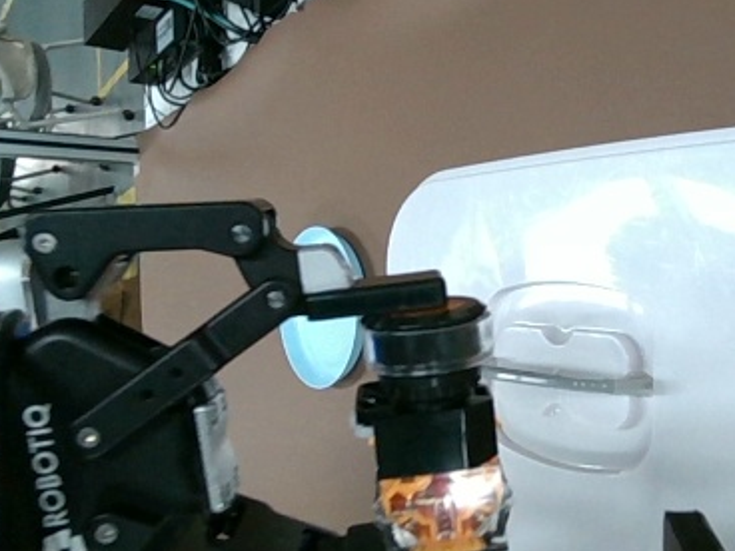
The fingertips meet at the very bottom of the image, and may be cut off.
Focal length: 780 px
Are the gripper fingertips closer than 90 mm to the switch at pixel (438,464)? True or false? True
